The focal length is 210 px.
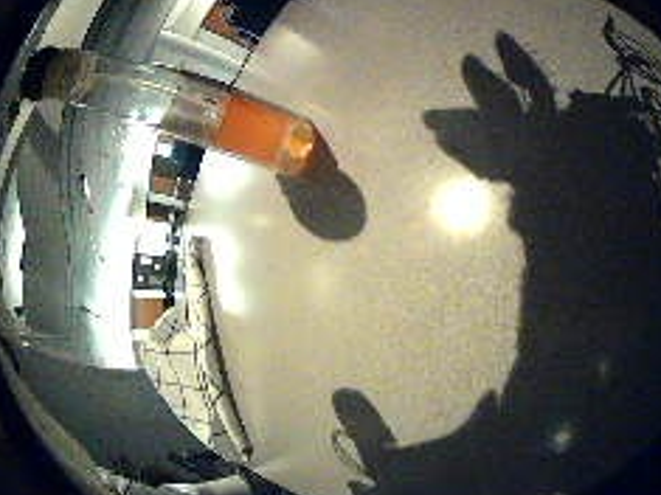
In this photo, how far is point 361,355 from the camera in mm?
86

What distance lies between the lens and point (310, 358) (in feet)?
0.368

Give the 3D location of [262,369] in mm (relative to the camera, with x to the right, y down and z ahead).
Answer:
(-57, 100, 159)

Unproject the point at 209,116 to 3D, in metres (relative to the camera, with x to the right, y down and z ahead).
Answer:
(-0.060, -0.059, 0.082)

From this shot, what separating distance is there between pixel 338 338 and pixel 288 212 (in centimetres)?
8.6

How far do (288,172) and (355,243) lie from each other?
6.9 cm

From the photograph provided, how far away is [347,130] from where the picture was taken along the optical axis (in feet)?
0.341

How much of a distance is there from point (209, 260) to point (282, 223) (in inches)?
9.87

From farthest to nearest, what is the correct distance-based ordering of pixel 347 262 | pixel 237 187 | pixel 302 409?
pixel 237 187
pixel 302 409
pixel 347 262

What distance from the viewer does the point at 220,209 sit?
299mm

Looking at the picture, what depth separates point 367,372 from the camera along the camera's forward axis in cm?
8.3

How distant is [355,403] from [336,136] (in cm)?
13.9

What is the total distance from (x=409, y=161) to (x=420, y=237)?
0.031 m

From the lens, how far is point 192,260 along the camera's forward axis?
36.2 centimetres

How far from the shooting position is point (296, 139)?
0.113 m

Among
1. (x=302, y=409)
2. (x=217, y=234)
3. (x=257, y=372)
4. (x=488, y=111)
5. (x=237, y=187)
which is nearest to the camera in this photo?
(x=488, y=111)

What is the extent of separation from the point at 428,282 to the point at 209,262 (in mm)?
351

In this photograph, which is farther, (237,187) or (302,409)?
(237,187)

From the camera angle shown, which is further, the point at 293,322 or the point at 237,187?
the point at 237,187

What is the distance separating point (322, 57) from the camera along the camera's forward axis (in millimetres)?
139

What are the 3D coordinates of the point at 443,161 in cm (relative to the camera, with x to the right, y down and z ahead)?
(4.0, -3.0, 6.4)

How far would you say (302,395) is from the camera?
0.384 feet

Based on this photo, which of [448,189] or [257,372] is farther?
[257,372]
